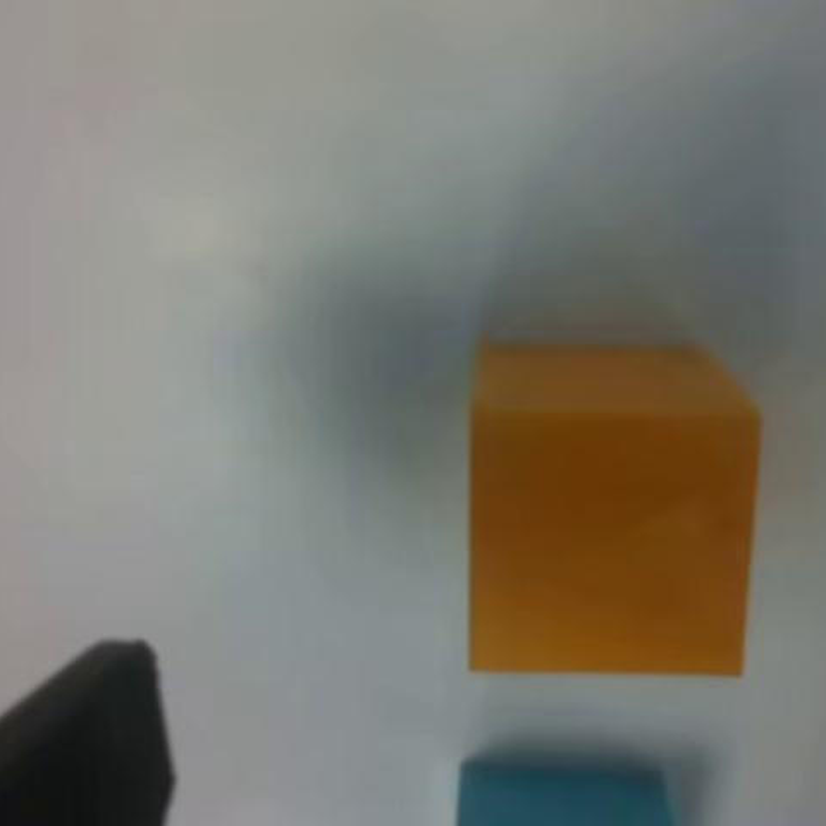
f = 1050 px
(1) how much further forward from the fingertips to the orange cube near (613, 463)
[millimetres]
Solution: 35 mm.
(2) L/R offset to the orange cube near (613, 463) from the tips, in millimetres?
Solution: Right 16 mm.
